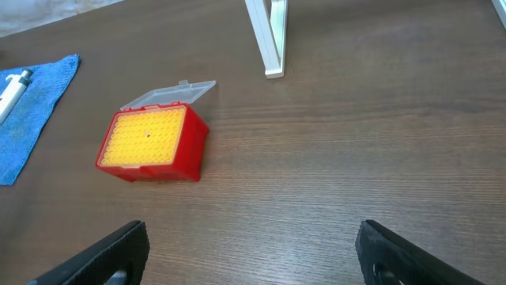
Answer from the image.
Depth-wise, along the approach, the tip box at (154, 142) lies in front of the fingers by 20.0 cm.
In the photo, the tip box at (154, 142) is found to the left of the gripper.
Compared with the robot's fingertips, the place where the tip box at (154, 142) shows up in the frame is higher.
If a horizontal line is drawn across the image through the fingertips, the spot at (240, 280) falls below it.
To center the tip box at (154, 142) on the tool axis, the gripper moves 12.1 cm to the left and 7.3 cm down.
